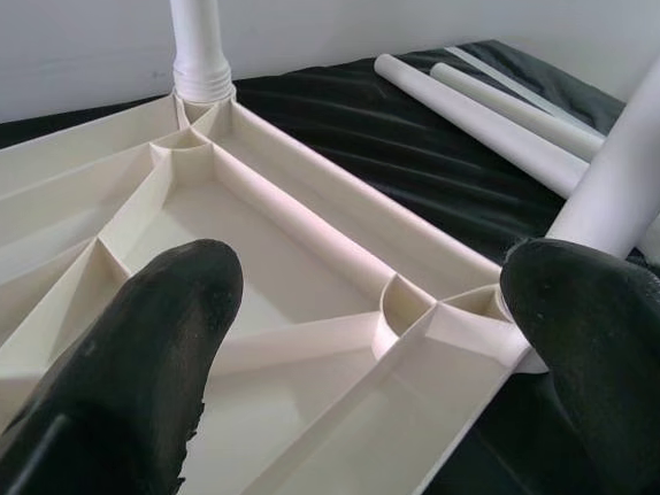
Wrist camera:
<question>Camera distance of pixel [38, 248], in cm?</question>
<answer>About 26.6 cm</answer>
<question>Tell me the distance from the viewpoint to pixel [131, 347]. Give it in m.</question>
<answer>About 0.061 m</answer>
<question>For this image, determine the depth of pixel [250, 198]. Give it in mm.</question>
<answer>About 306 mm</answer>
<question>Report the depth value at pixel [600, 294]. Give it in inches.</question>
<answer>About 2.8 in</answer>
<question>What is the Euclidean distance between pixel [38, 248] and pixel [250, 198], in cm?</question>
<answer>About 12.7 cm</answer>
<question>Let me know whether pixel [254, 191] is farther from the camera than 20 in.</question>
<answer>No</answer>
